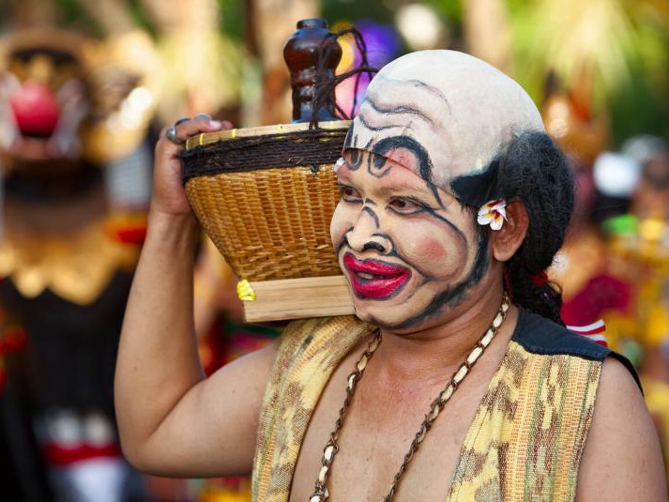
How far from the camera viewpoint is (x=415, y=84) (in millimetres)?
2207

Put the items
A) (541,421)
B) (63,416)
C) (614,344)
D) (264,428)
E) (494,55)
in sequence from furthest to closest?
(494,55), (63,416), (614,344), (264,428), (541,421)

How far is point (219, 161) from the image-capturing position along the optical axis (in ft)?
8.10

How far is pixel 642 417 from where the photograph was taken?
2.12 m

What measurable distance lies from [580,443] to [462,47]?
51.7ft

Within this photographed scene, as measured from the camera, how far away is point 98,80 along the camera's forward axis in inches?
281

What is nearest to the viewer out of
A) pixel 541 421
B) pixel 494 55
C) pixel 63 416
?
pixel 541 421

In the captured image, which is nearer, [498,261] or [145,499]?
[498,261]

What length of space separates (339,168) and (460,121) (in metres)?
0.28

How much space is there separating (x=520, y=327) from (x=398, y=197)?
1.27 ft

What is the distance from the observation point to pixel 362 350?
2.58 metres

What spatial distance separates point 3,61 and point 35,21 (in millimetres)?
5870

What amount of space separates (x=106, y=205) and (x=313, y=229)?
4.91 m

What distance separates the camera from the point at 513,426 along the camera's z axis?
7.05 ft

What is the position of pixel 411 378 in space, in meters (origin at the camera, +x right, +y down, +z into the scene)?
(0.16, 0.26, 2.39)

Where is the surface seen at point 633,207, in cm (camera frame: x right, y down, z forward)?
(192, -28, 736)

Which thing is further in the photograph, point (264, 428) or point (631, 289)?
point (631, 289)

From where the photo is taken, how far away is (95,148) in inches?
281

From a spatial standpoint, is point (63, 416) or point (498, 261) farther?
point (63, 416)

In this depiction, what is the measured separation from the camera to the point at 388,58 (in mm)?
8868

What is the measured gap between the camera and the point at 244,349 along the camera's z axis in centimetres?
662

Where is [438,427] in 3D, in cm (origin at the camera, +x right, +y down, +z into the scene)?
(21, 35, 229)

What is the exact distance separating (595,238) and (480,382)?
4.04 metres
